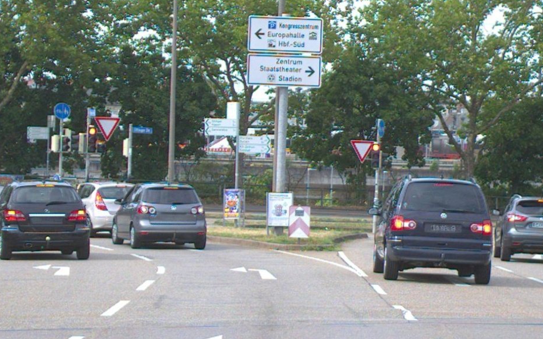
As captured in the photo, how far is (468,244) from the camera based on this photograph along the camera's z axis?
3188 centimetres

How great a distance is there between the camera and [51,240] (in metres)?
39.3

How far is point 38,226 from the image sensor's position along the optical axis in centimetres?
3920

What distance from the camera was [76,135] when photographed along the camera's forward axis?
246ft

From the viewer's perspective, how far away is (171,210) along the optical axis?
152 feet

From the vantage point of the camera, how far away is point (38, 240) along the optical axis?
129ft

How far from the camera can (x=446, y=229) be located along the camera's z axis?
31.9 metres

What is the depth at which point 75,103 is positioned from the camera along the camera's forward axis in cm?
7468

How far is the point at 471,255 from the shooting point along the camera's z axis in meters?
31.8
